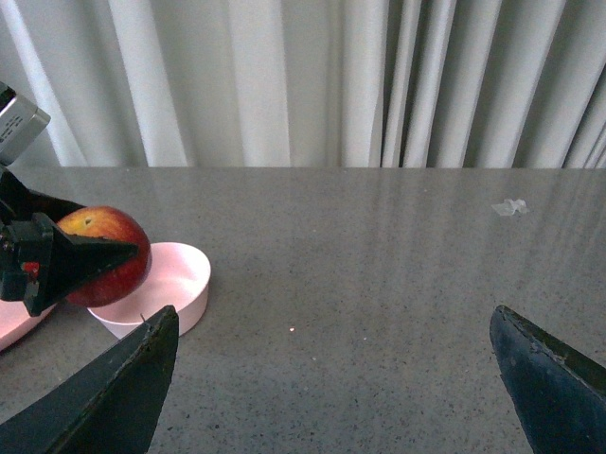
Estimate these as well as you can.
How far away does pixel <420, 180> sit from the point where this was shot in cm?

65.5cm

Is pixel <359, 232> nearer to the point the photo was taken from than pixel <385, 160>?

yes

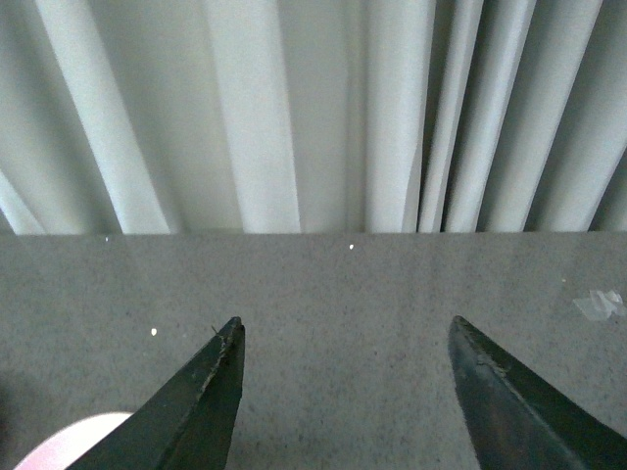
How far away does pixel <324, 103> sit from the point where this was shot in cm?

45.4cm

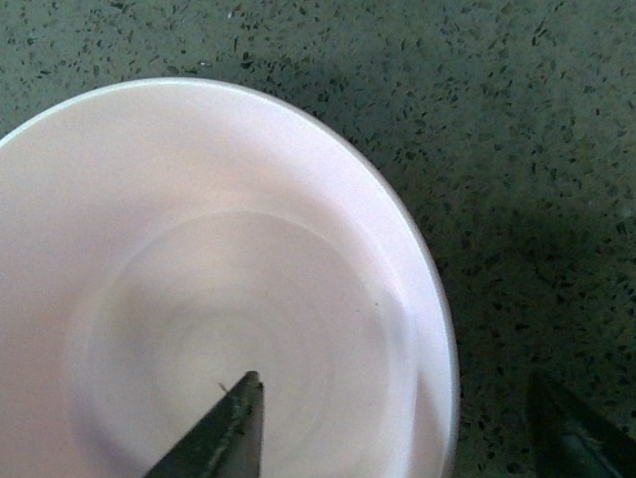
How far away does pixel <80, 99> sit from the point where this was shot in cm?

10.6cm

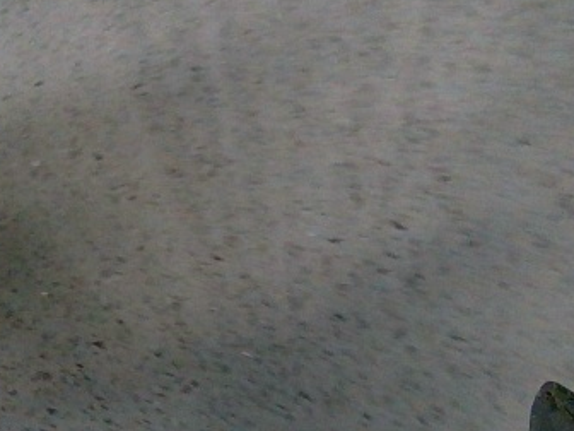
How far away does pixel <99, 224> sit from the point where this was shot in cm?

22.8cm

